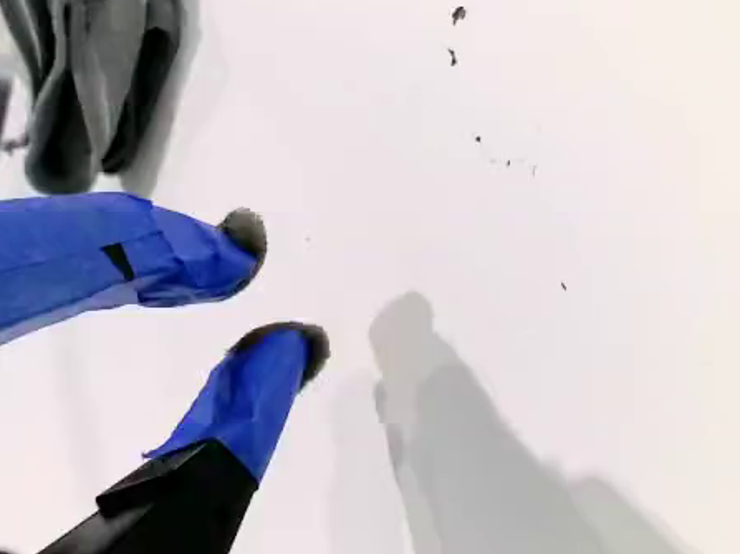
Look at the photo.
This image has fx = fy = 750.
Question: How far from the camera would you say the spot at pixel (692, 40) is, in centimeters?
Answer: The camera is separated from the spot at pixel (692, 40) by 10.9 cm.

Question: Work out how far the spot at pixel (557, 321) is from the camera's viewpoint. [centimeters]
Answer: The camera sees the spot at pixel (557, 321) at a depth of 12.0 cm.

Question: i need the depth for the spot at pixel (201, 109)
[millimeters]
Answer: Looking through the camera, the spot at pixel (201, 109) is about 251 mm away.

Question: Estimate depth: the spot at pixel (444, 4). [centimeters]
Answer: The distance from the camera to the spot at pixel (444, 4) is 15.6 cm.

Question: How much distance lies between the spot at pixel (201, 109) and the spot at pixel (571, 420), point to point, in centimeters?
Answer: The estimated distance from the spot at pixel (571, 420) to the spot at pixel (201, 109) is 17.9 cm.

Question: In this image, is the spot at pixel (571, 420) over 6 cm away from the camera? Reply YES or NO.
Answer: YES.

